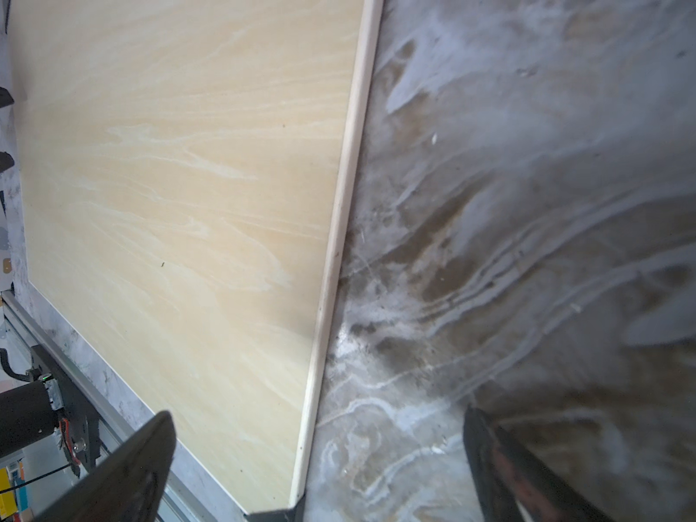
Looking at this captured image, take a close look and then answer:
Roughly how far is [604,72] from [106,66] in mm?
270

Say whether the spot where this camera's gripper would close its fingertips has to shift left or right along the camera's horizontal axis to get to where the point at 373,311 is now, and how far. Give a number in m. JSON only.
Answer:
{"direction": "right", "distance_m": 0.018}

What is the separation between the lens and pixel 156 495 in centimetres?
8.0

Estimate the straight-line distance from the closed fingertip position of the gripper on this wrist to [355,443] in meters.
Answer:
0.044

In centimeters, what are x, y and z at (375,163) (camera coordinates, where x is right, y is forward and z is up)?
(1.0, 11.0, 3.4)

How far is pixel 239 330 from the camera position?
153mm

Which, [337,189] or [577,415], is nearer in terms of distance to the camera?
[577,415]

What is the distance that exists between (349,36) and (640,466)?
0.495 ft

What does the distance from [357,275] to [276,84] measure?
83 millimetres

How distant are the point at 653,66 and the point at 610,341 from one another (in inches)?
2.50

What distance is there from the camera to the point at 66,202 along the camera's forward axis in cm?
26.1

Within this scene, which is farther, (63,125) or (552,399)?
(63,125)

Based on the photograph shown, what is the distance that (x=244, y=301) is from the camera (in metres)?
0.149

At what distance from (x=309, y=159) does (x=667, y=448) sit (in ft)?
0.436

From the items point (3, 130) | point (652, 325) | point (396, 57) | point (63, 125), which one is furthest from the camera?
point (3, 130)

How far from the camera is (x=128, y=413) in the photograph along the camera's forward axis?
9.67 inches

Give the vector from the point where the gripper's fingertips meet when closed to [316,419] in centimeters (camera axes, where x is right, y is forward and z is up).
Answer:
(-0.7, 4.3, -2.0)

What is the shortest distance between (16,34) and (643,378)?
0.551 metres

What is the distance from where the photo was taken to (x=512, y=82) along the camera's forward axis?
8.9cm

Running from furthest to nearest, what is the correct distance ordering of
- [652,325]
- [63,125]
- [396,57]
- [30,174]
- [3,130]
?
1. [3,130]
2. [30,174]
3. [63,125]
4. [396,57]
5. [652,325]

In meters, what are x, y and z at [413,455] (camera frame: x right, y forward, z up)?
(0.025, 0.117, -0.070)

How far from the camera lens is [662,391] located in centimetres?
8.2

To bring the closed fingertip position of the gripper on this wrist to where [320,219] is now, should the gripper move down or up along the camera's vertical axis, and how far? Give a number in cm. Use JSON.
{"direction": "up", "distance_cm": 6.6}

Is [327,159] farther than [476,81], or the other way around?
[327,159]

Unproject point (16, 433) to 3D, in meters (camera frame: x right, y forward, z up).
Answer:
(-0.358, 0.282, -0.173)

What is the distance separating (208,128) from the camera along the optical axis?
0.144 metres

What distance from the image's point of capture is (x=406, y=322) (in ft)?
0.367
